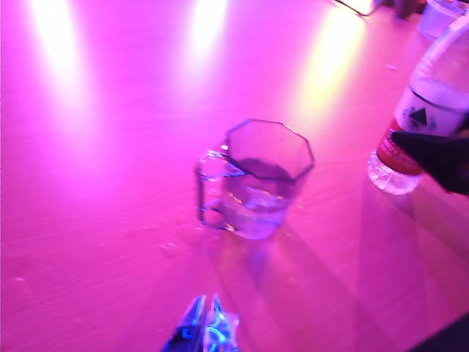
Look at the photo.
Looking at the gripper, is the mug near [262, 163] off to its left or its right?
right
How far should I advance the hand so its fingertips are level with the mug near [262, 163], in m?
0.241 m
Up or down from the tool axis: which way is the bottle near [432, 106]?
down
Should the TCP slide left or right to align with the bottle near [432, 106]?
right
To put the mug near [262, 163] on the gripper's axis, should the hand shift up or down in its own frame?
down
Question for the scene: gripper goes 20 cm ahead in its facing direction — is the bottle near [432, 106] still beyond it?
yes
